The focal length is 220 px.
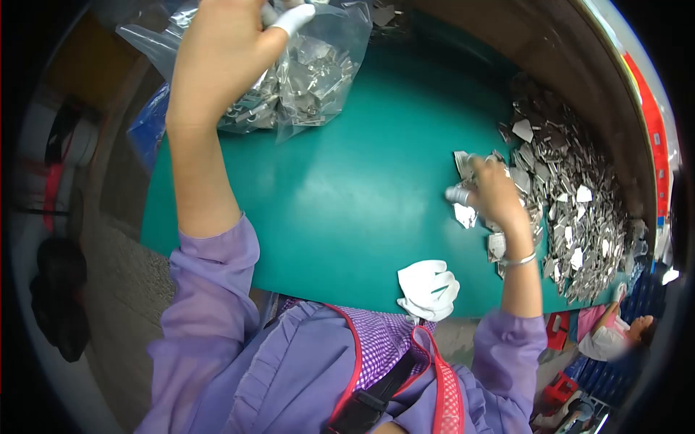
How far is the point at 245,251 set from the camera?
0.241 m

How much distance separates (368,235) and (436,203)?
12.6 centimetres

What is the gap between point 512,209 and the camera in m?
0.222

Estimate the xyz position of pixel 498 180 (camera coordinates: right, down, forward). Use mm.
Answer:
(201, -52, 246)

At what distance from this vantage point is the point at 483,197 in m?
0.259

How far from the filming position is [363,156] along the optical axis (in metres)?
0.329

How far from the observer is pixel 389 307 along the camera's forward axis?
32.9 centimetres

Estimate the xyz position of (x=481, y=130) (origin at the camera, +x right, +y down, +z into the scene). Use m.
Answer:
(0.266, -0.177, 0.363)

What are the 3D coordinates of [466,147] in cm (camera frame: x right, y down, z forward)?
(22.0, -13.4, 35.7)

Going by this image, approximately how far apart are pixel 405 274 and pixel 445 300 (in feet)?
0.298

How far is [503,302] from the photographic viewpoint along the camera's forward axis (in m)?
0.260

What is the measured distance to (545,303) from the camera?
394 millimetres

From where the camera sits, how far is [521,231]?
21.5cm

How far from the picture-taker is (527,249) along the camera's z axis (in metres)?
0.217

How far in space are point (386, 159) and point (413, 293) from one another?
213mm
